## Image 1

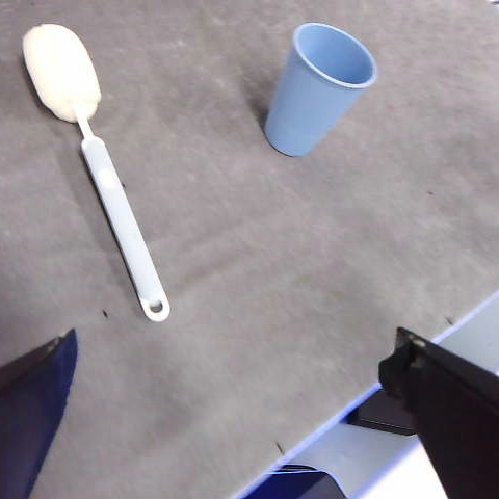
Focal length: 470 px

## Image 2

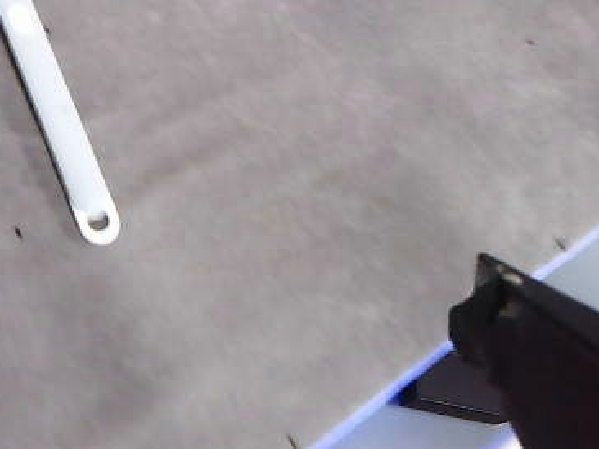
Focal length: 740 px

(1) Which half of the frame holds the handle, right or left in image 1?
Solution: left
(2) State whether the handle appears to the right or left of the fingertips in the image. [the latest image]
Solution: left
